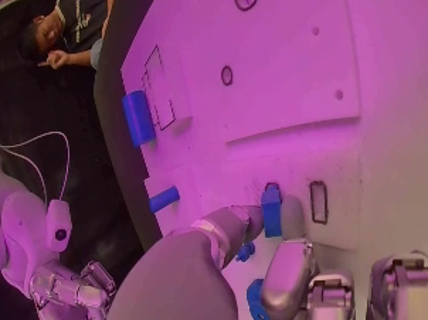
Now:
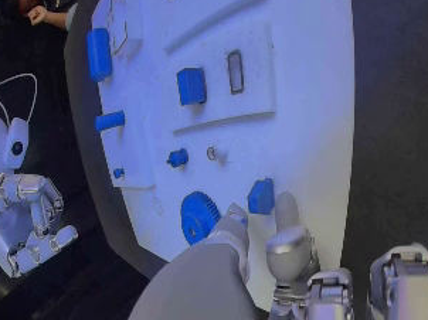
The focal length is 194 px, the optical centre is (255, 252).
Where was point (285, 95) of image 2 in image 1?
[369, 233]
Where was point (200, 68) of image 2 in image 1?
[274, 183]
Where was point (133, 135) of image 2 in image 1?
[190, 212]
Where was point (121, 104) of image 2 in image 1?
[172, 179]
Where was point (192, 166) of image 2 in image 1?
[258, 257]
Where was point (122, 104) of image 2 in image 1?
[174, 179]
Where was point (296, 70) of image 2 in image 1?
[384, 212]
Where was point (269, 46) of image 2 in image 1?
[359, 182]
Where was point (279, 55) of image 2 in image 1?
[368, 193]
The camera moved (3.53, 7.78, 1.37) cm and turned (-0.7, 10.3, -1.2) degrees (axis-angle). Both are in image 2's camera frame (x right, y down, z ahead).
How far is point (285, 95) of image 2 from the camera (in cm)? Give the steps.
In image 1: (369, 233)
Lens distortion: too large to triangulate
Depth by eye ≈ 11.8 cm
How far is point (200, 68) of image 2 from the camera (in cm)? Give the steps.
In image 1: (274, 183)
Lens distortion: too large to triangulate
Depth by eye ≈ 12.6 cm
